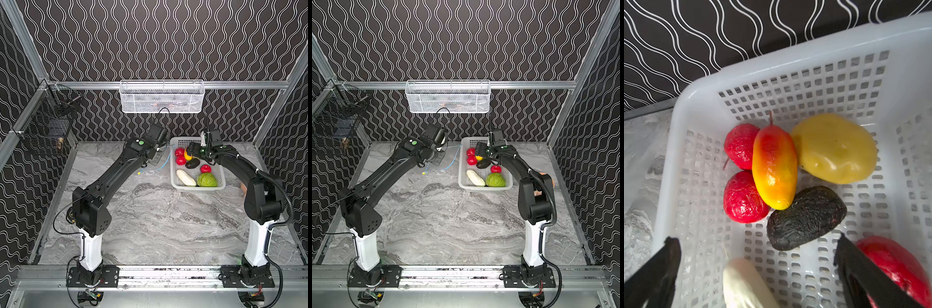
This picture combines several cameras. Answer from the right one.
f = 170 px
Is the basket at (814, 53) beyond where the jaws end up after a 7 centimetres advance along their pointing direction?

yes

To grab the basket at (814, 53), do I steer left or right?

right

